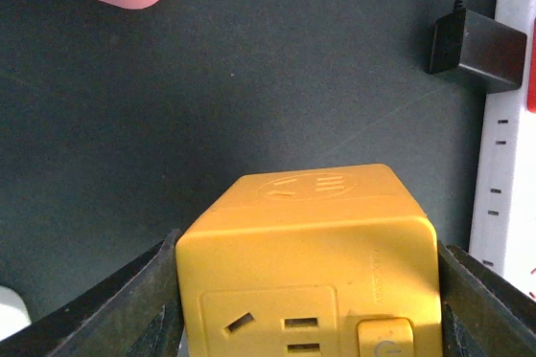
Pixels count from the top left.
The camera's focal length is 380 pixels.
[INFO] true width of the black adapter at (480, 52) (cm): 3.7
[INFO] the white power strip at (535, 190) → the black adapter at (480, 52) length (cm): 8.6
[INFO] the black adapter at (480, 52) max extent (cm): 5.4
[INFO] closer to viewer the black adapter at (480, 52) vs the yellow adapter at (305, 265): yellow adapter
